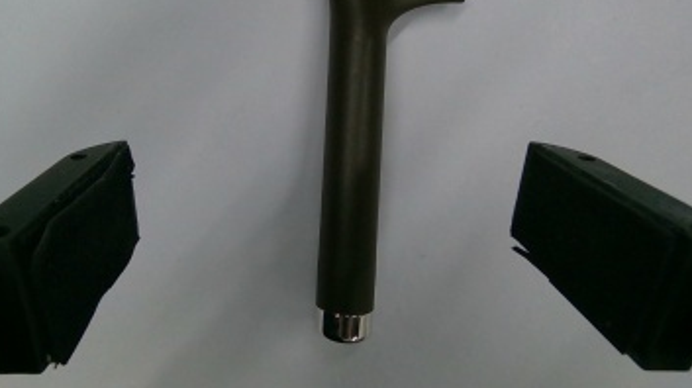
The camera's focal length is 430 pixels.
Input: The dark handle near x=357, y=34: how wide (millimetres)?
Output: 17 mm
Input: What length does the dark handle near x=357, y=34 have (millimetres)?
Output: 94 mm
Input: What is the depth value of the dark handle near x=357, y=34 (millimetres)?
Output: 135 mm
